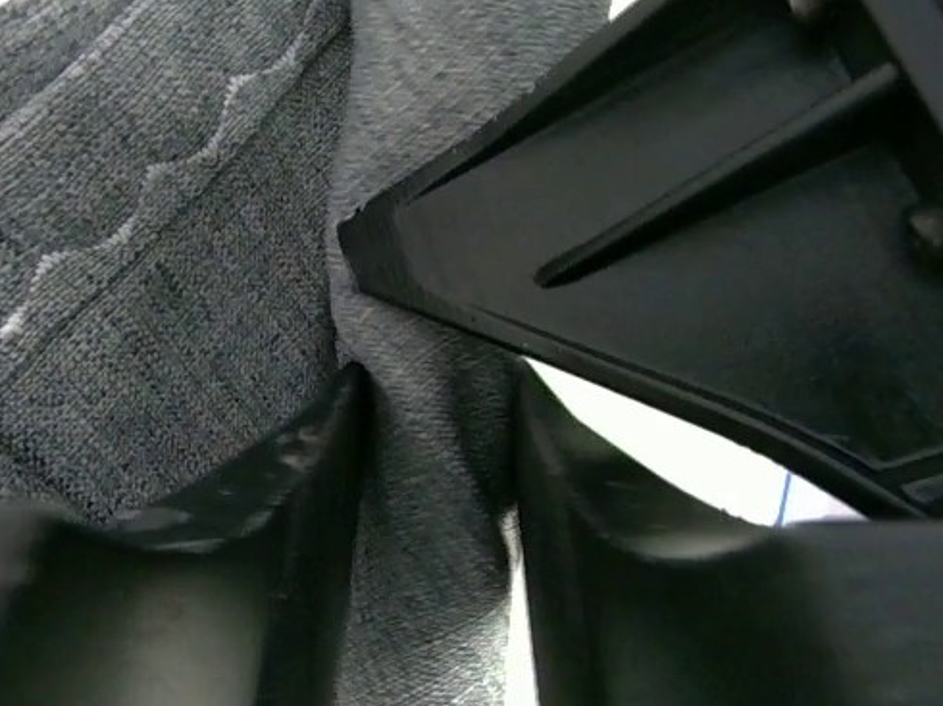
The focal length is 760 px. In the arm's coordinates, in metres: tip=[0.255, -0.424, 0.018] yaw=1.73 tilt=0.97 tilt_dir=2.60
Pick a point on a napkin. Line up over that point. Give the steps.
Napkin: pixel (156, 239)
Where the gripper would land: (417, 379)
Error right in the image ≈ -0.046 m
Error up in the image ≈ 0.032 m
Image right, in the arm's axes = (cos(yaw), sin(yaw)) = (cos(1.73), sin(1.73)) = (-0.159, 0.987)
Image up, in the arm's axes = (-sin(yaw), cos(yaw)) = (-0.987, -0.159)
Move = error right × image right + error up × image up = -0.046 × (-0.159, 0.987) + 0.032 × (-0.987, -0.159) = (-0.024, -0.050) m
Target = tip + move = (0.255, -0.424) + (-0.024, -0.050) = (0.231, -0.474) m
Length of the move = √((-0.024)² + (-0.050)²) = 0.055 m
Lined up before the move (within 0.02 m)? 0.055 ≥ 0.02, so no
